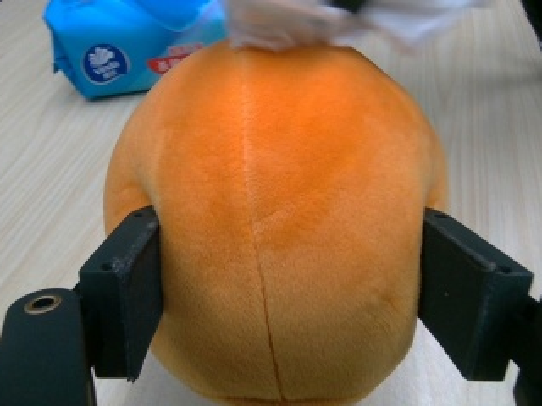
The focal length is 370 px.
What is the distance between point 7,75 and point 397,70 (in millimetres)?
353

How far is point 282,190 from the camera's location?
75mm

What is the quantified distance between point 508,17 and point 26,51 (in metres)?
0.453

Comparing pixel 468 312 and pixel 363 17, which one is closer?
pixel 468 312

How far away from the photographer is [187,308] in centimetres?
7.8

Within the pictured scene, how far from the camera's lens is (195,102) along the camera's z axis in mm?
83

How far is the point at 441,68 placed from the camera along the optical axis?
0.278 m

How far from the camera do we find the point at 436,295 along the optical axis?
8.3cm

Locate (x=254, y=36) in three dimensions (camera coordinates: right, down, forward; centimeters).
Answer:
(-0.4, -3.9, 8.6)

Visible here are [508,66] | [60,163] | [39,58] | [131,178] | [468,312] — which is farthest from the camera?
[39,58]

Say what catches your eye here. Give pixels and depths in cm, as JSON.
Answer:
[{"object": "soft orange ball", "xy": [275, 220], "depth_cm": 7.4}]

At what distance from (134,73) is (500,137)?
253 millimetres

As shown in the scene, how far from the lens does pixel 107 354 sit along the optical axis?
0.219 feet

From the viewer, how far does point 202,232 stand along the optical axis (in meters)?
0.076

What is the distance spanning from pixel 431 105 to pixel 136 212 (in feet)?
0.749

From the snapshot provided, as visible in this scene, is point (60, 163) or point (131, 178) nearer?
point (131, 178)

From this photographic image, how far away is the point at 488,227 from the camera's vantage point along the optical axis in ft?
0.620

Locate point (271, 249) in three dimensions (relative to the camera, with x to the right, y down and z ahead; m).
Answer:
(0.000, 0.009, 0.073)
